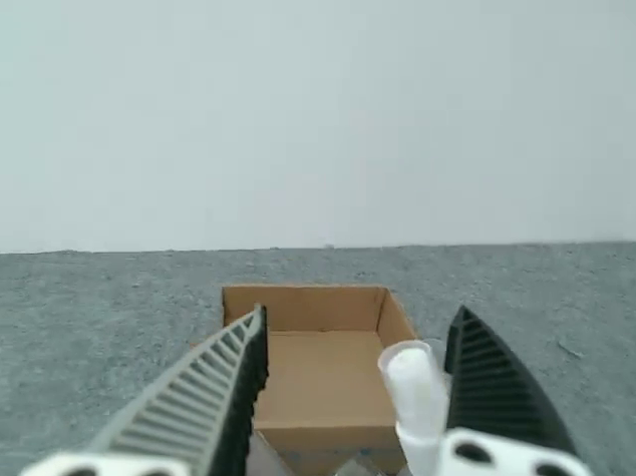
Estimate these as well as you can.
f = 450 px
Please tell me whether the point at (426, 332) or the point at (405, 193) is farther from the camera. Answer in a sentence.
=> The point at (405, 193) is the more distant one.
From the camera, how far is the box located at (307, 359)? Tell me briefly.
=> Around 0.474 meters.
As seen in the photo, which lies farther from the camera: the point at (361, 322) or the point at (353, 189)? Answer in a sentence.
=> The point at (353, 189) is deeper.
